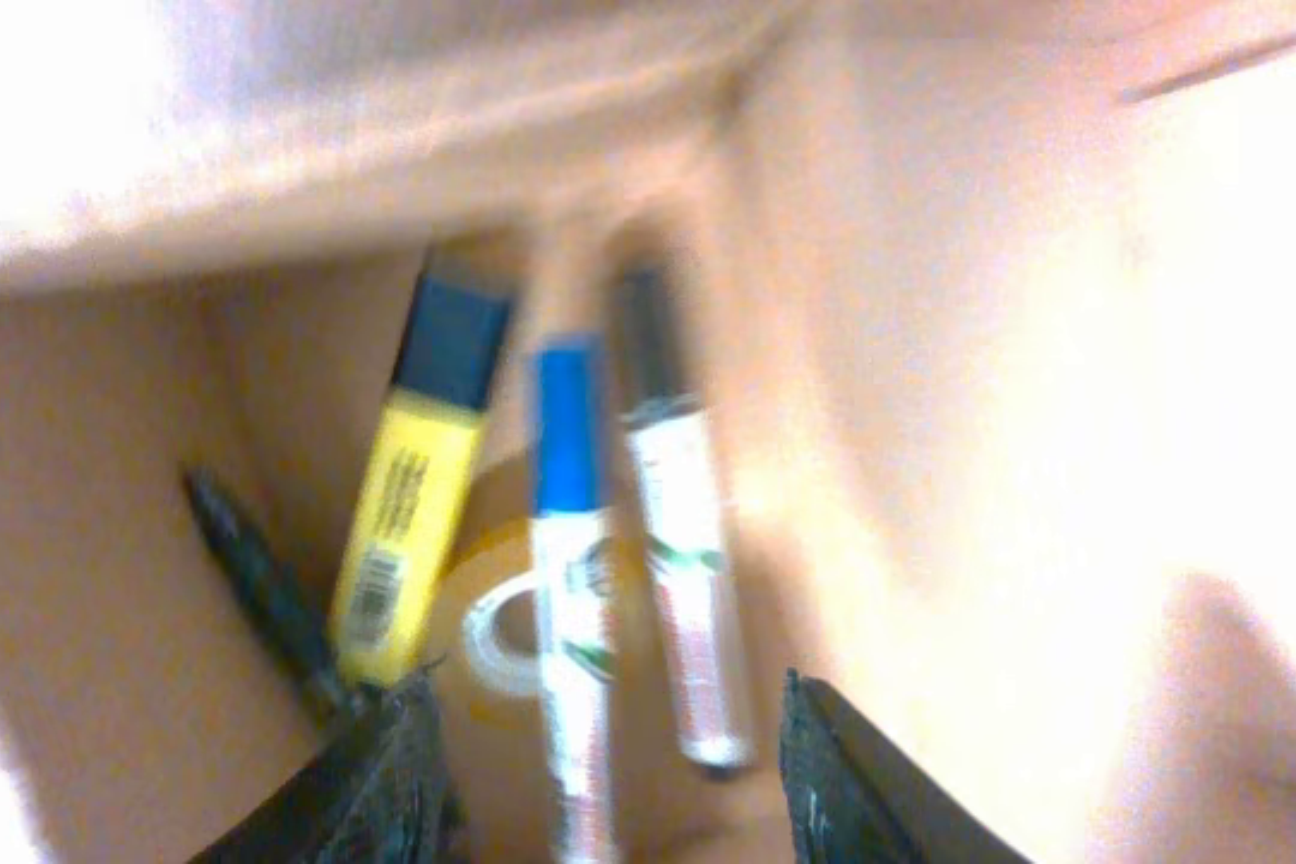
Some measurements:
Input: If you measured straight from the dark-capped marker seen at column 685, row 577 to the blue-capped marker seen at column 570, row 603 with a ruler, what would you get?
a: 0.034 meters
b: 0.016 meters
Output: a: 0.034 meters
Input: The yellow highlighter: how wide?
a: 0.026 meters
b: 0.013 meters
c: 0.006 meters
Output: a: 0.026 meters
Input: The black pen seen at column 260, row 589 is how far from the tape roll seen at column 500, row 630?
a: 0.062 meters
b: 0.043 meters
Output: a: 0.062 meters
